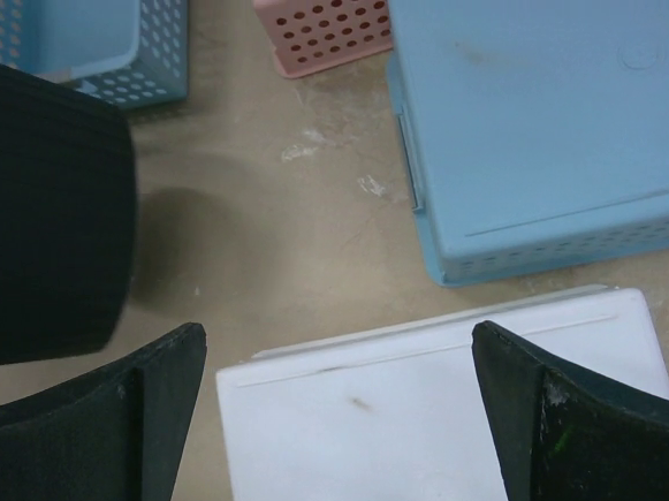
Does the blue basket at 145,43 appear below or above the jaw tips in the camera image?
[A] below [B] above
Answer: B
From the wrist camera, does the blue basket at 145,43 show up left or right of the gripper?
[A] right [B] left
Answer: B
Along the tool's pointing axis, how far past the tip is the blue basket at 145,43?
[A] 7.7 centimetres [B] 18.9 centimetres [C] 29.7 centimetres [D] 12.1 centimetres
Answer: C
